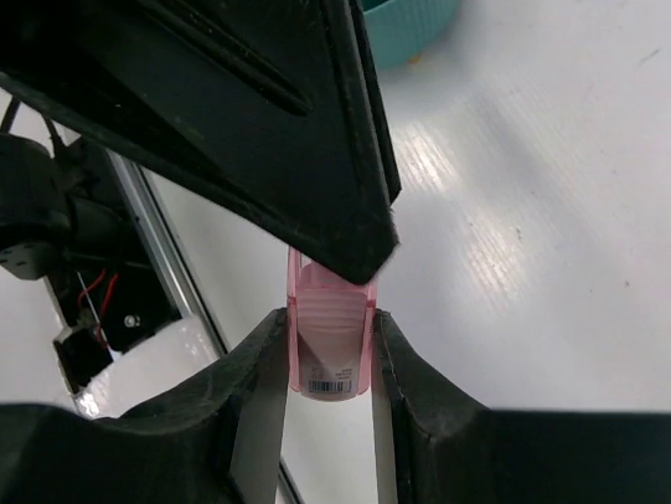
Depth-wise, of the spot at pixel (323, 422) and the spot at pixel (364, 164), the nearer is the spot at pixel (364, 164).
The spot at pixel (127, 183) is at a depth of 44 centimetres.
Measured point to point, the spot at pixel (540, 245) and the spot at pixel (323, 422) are 21 centimetres apart.
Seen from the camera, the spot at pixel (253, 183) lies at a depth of 10 centimetres.
